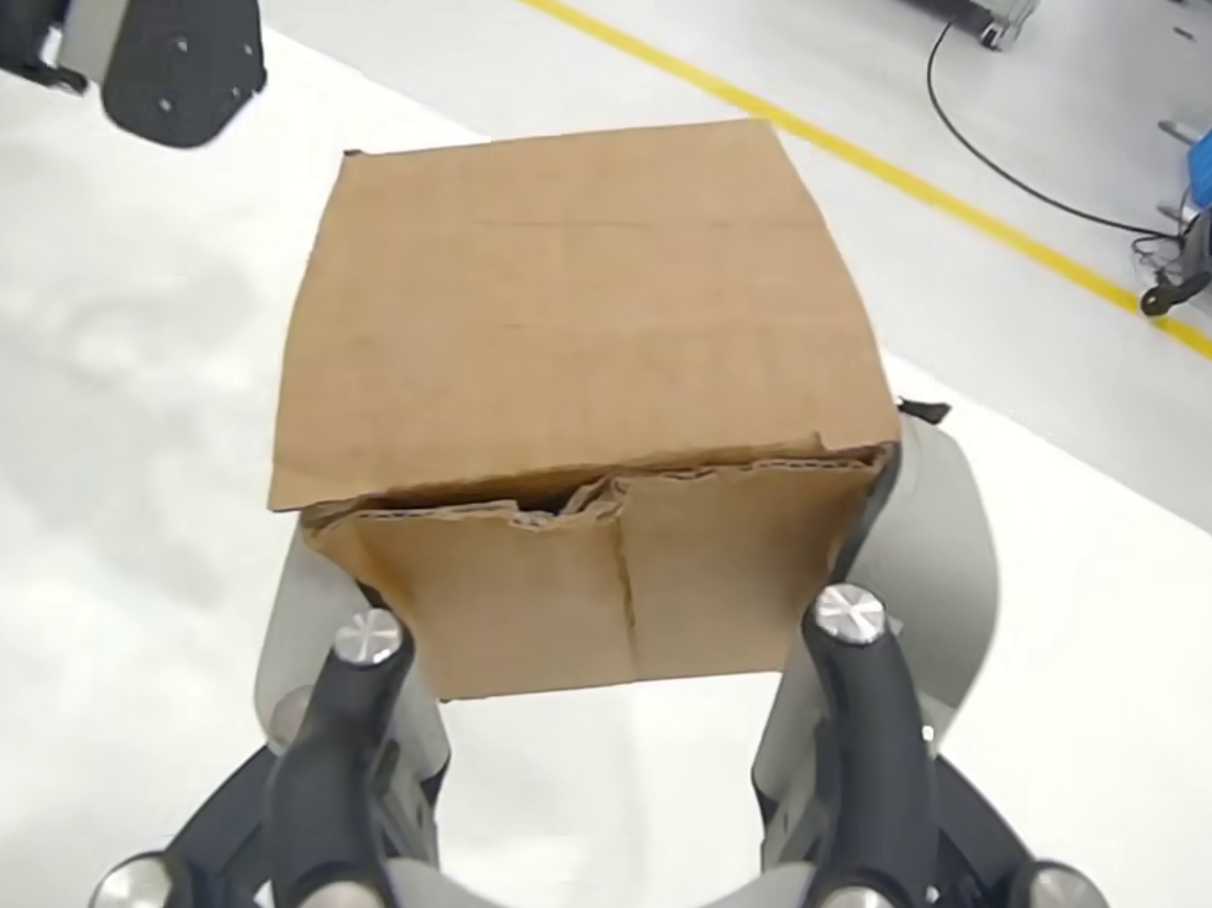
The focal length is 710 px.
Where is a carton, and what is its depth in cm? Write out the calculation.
Location: (580, 384)
Opposite edges: (274, 439), (886, 382)
Size in the image = sqrt((886 - 274)**2 + (439 - 382)**2) = 615 px
Actual size ~ 8.3 cm
Depth = focal length * actual size / size in the image = 710 * 8.3 / 615 = 9.6 cm
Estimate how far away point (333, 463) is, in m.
0.093
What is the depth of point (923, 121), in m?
2.133
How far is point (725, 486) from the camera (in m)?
0.094
